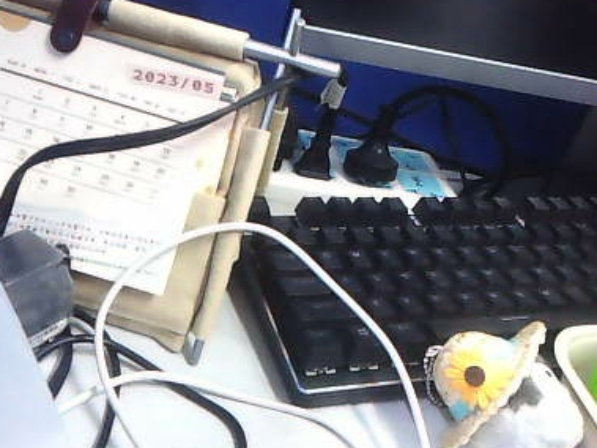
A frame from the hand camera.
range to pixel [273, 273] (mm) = 382
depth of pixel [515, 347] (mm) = 328
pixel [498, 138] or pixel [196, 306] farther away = pixel [498, 138]
